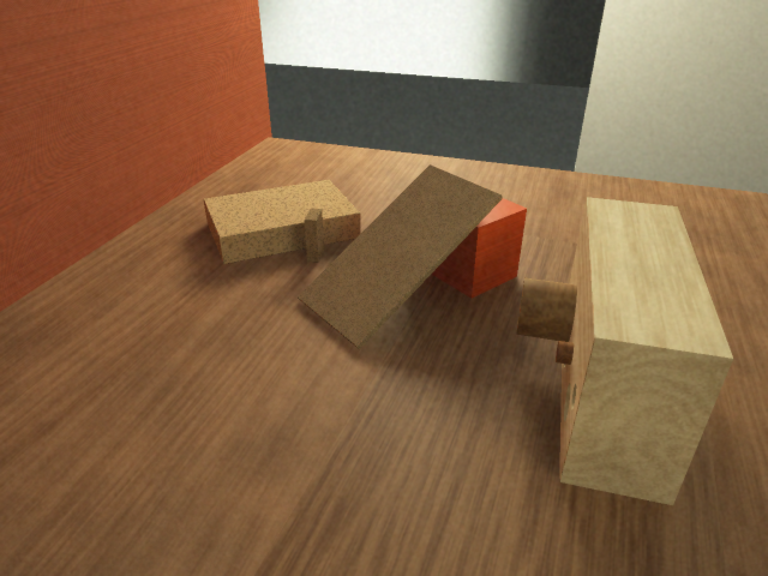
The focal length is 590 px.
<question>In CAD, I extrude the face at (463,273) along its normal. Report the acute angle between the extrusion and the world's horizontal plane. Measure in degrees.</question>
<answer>0</answer>
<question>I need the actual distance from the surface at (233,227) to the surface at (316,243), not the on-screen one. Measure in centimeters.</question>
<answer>9.5</answer>
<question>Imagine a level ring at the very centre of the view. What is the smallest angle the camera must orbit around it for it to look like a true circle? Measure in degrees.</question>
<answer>58</answer>
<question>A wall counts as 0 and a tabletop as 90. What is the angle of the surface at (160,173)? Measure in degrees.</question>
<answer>0</answer>
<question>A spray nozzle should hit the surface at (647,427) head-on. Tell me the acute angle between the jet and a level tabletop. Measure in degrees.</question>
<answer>0</answer>
